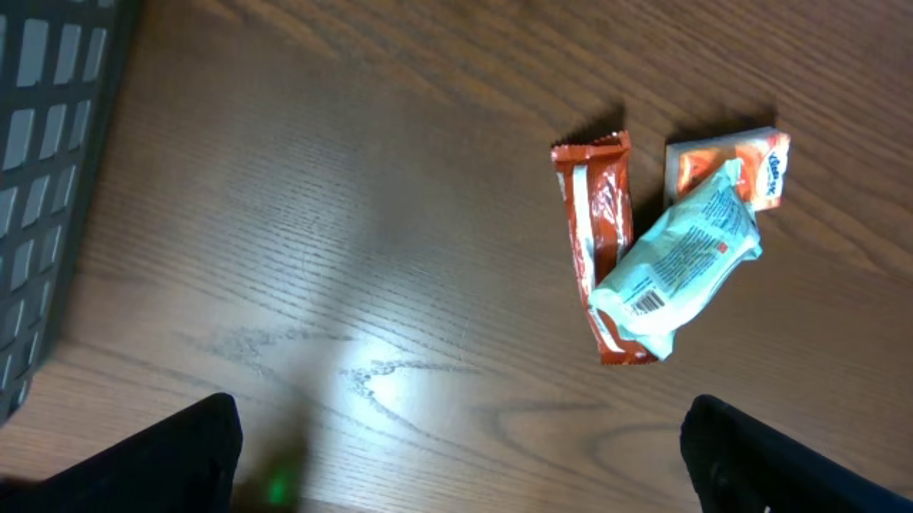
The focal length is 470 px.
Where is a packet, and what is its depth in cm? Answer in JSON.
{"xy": [661, 285], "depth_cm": 29.0}
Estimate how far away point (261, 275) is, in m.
0.326
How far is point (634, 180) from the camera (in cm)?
32.5
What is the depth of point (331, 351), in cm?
35.2
